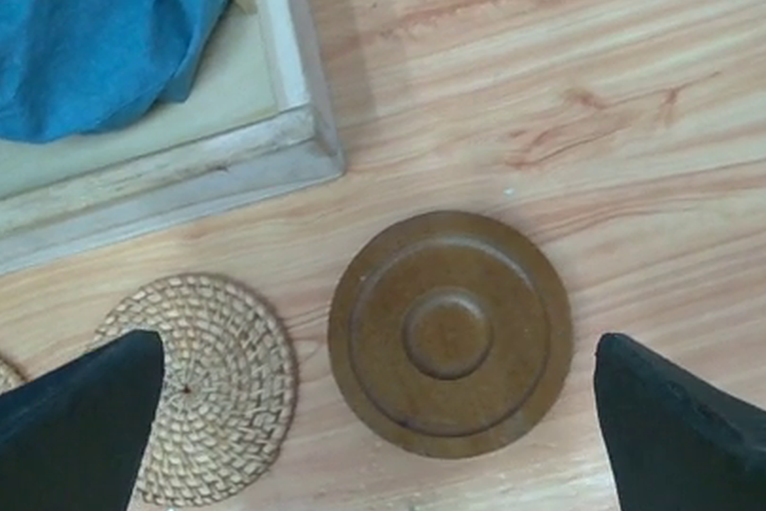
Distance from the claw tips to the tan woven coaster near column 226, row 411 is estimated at 0.209 m.
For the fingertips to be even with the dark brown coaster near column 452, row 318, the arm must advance 0.111 m.
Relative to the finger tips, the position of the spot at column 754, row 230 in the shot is higher.
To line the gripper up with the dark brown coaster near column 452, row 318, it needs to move 0.027 m right.
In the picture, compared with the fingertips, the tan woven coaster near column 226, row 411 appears lower.
